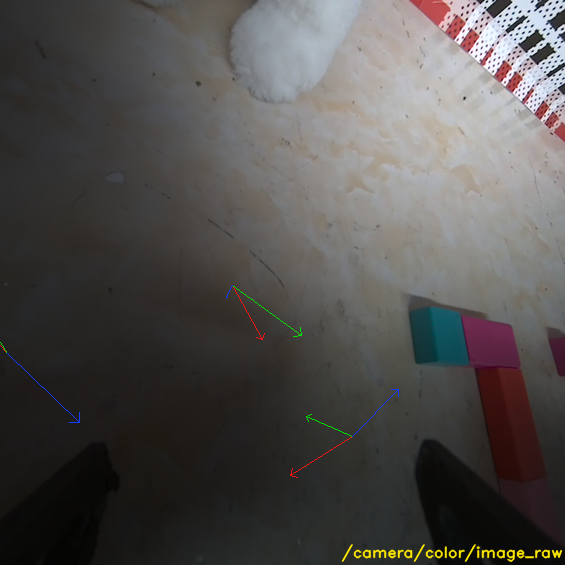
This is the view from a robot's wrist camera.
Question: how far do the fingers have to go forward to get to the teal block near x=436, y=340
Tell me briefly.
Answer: Something like 0.083m.

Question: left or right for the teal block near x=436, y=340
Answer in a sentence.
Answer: The answer is right.

